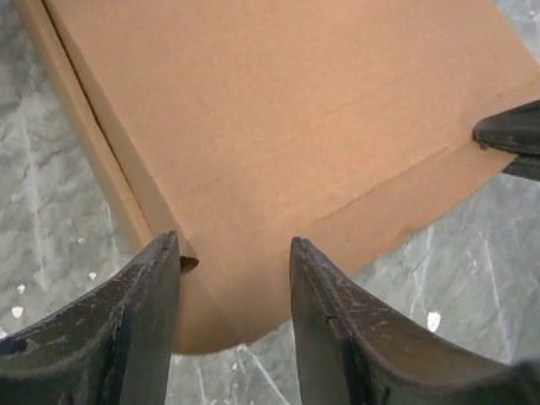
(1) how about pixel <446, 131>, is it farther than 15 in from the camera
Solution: No
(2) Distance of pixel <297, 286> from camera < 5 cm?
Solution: No
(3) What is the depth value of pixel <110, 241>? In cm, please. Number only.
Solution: 22.3
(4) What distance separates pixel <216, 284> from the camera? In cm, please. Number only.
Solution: 16.7
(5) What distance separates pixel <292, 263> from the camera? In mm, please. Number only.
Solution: 138
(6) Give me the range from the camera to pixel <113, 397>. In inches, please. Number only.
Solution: 3.0
